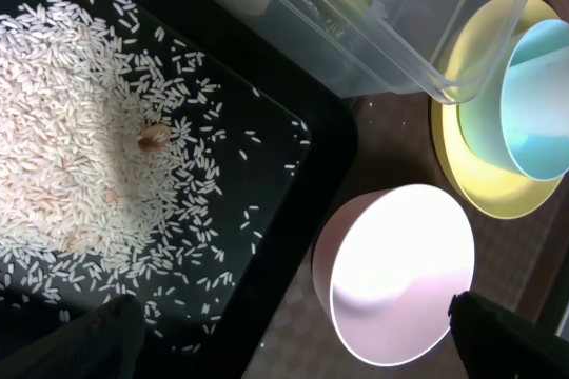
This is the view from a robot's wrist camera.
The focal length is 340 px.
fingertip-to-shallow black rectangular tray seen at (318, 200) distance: 118 mm
